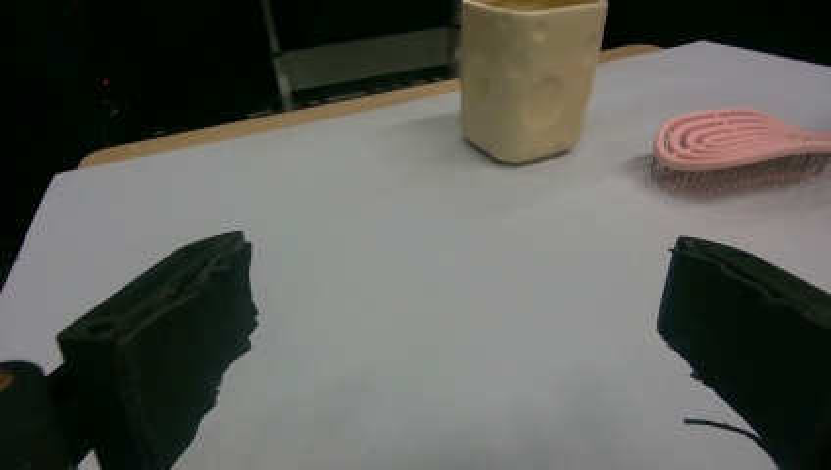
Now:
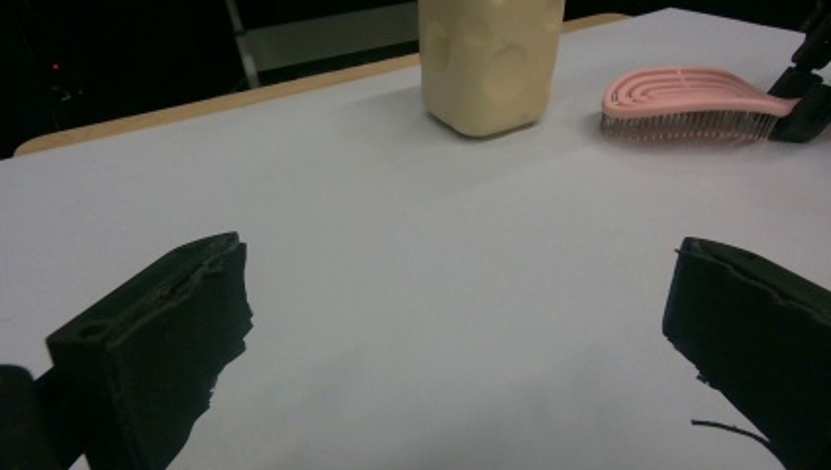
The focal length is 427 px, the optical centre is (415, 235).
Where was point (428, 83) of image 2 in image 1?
[467, 110]
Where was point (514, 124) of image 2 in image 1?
[549, 151]
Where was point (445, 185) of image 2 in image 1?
[482, 208]
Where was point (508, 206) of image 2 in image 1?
[543, 231]
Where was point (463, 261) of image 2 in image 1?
[500, 281]
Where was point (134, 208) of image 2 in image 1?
[190, 219]
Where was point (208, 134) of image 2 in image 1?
[257, 152]
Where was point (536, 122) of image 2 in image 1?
[569, 150]
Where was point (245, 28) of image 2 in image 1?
[283, 50]
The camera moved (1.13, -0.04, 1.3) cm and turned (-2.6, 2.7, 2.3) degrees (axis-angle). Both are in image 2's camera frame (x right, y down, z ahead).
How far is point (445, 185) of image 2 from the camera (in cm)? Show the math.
Match in image 1: (482, 208)
Lens distortion: small
Corrected for the turn = (482, 208) rotated by (2.6, -2.7, -2.3) degrees = (460, 186)
Shift in x = 460 - 445 = 15 px
Pixels from centre = 460 - 415 = 45 px
Depth = (focal length · move right - pixels from centre · move ahead) / shift = (427 · 1.13 - 45 · 1.3) / 15 = (482.51 - 58.5) / 15 = 424.01 / 15 = 28.3 cm
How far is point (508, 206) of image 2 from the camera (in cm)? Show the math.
Match in image 1: (543, 231)
Lens distortion: small
Corrected for the turn = (543, 231) rotated by (2.6, -2.7, -2.3) degrees = (521, 207)
Shift in x = 521 - 508 = 13 px
Pixels from centre = 521 - 415 = 106 px
Depth = (focal length · move right - pixels from centre · move ahead) / shift = (427 · 1.13 - 106 · 1.3) / 13 = (482.51 - 137.8) / 13 = 344.71 / 13 = 26.5 cm
